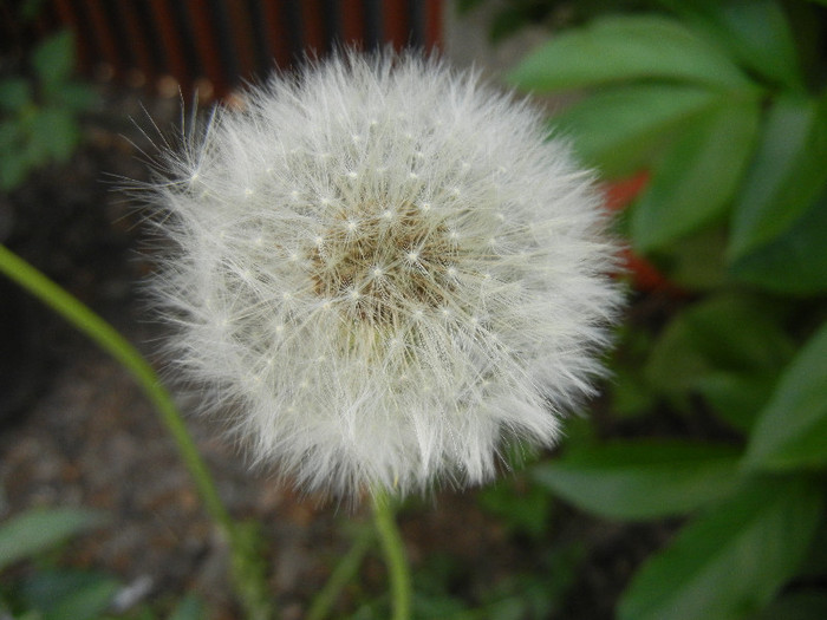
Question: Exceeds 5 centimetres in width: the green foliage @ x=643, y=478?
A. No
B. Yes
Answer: A. No

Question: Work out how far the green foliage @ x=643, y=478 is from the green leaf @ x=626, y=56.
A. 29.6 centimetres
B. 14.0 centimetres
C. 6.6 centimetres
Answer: B. 14.0 centimetres

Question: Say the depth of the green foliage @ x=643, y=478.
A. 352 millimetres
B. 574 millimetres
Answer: A. 352 millimetres

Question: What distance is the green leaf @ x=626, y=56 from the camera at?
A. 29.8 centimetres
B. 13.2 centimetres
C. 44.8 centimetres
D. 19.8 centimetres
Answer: A. 29.8 centimetres

